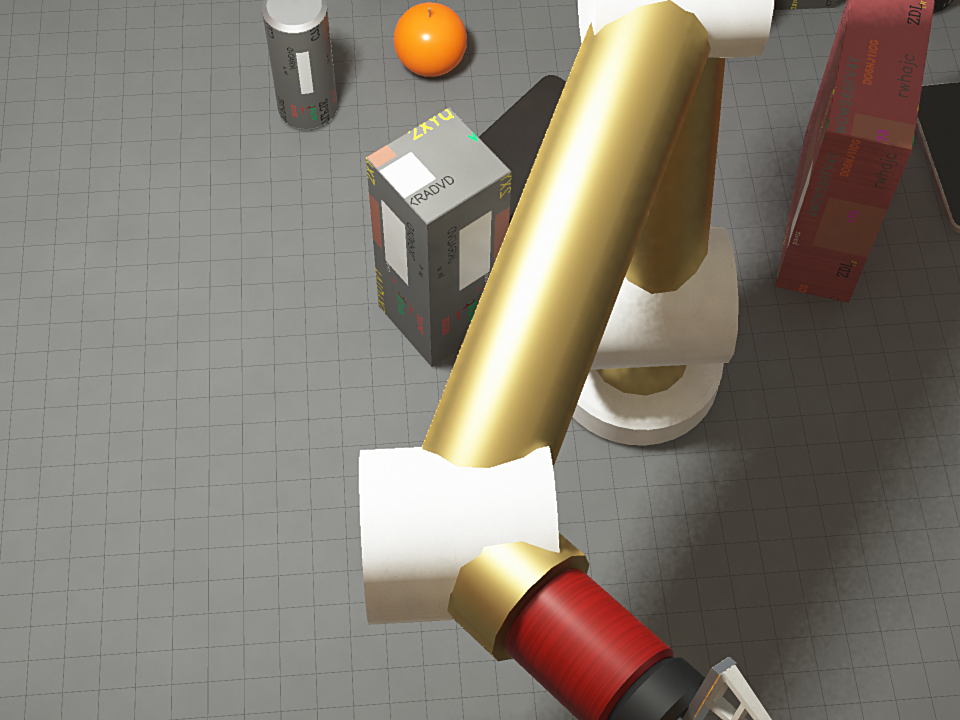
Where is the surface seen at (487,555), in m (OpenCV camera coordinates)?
(0.004, 0.109, 0.869)

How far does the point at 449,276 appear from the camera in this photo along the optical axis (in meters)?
1.160

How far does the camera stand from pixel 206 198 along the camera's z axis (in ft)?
4.387

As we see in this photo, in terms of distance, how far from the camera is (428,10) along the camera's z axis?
1354 mm

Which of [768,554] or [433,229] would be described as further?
[768,554]

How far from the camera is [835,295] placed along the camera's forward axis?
50.68 inches

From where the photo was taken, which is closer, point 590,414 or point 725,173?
point 590,414

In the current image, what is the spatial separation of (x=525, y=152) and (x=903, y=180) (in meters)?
0.330

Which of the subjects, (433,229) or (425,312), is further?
(425,312)

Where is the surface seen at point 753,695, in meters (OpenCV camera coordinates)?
(0.143, 0.175, 0.810)

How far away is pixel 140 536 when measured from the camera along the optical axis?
118.2cm

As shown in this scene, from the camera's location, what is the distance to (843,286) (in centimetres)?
127.3

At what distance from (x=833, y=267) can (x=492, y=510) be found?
0.498 metres

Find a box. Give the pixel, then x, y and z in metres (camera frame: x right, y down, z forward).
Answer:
(855, 144), at (0.271, -0.155, 1.121)

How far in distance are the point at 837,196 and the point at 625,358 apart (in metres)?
0.211

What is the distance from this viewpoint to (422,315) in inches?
47.31

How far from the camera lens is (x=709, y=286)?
3.635ft

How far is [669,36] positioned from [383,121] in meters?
0.472
